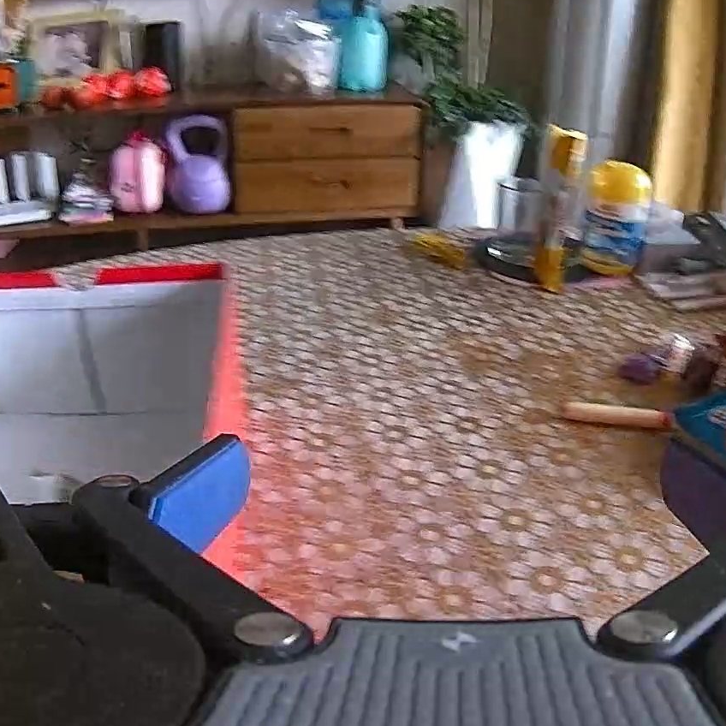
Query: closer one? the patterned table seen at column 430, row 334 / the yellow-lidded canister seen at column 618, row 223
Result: The patterned table.
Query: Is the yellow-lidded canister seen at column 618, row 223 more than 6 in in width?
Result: No
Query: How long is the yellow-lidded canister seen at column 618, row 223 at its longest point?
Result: That's around 11.3 cm.
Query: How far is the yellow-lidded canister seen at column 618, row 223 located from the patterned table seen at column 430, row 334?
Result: ~22.3 cm
